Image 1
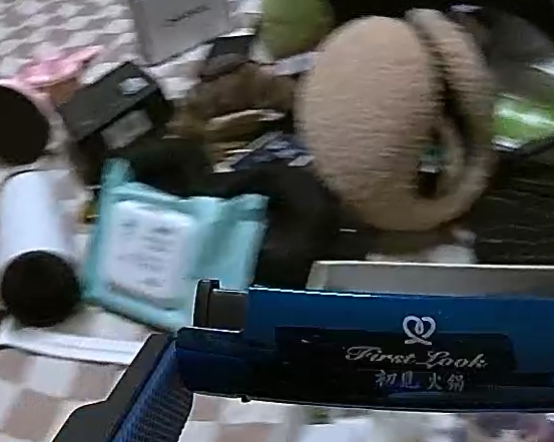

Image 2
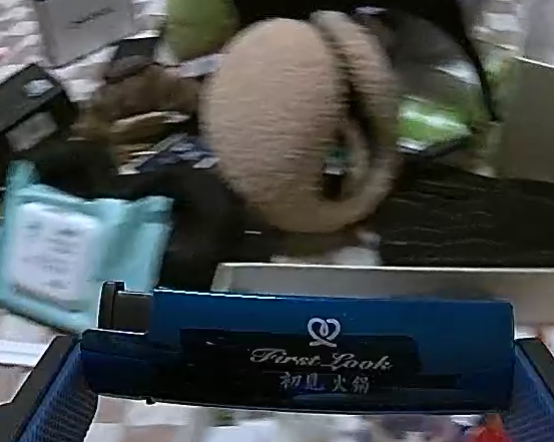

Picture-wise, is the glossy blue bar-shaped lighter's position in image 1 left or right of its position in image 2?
Right
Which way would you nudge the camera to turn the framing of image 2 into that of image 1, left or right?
Left
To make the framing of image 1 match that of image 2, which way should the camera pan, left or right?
Right
